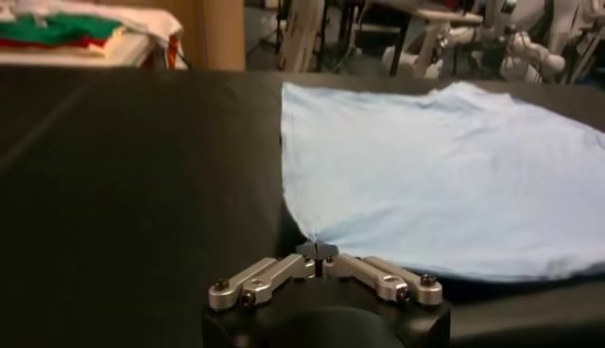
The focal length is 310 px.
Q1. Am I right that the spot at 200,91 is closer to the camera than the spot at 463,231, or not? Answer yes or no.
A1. no

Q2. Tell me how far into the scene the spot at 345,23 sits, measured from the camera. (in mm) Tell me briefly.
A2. Somewhere near 2129 mm.

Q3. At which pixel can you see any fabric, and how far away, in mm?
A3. 444,161, 439 mm

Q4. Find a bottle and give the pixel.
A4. I can't tell, because I don't see any bottle.

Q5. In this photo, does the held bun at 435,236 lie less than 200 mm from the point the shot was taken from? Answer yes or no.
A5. I don't see any held bun in this image.

